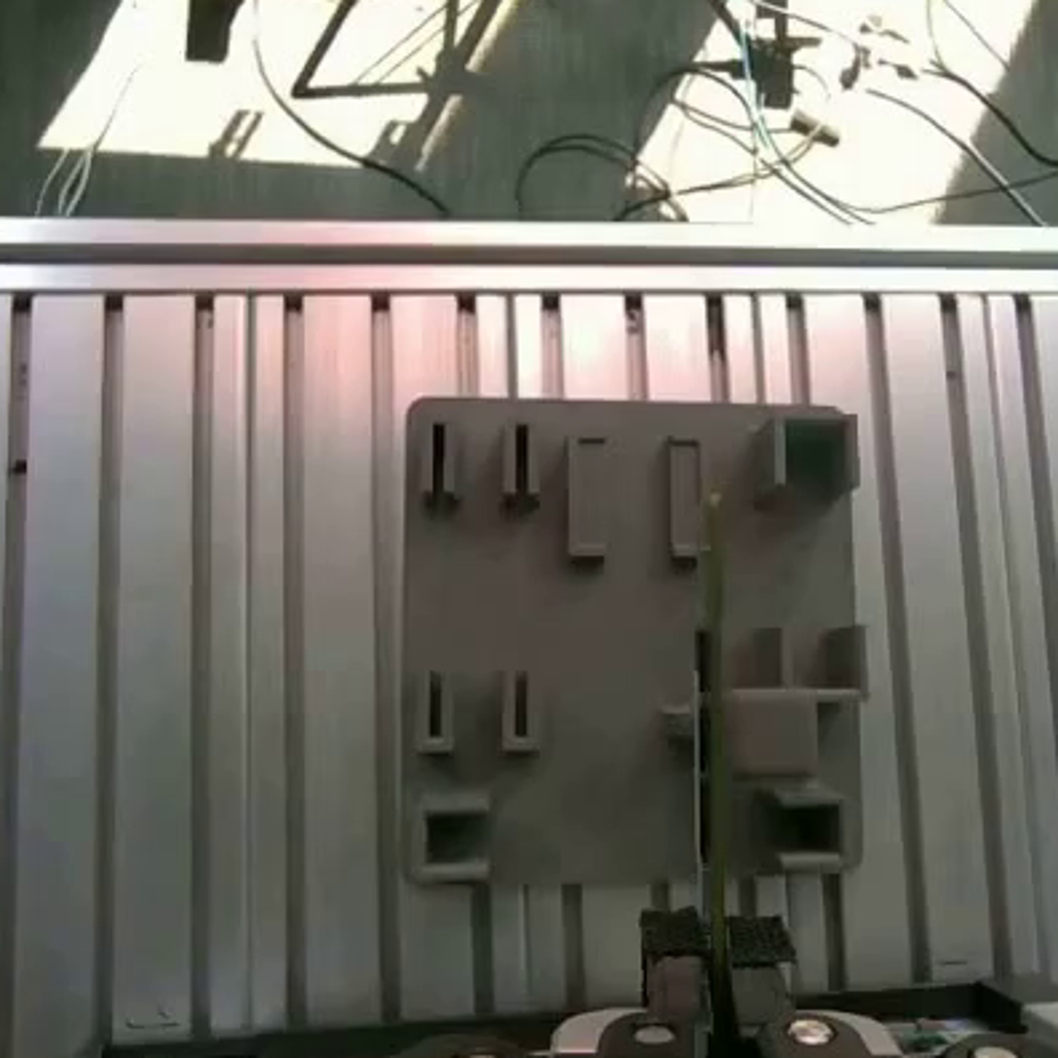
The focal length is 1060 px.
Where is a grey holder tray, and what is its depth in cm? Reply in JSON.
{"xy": [554, 508], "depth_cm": 48.2}
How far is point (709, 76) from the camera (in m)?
1.44
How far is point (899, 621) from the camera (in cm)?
50.5
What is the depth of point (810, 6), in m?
1.42
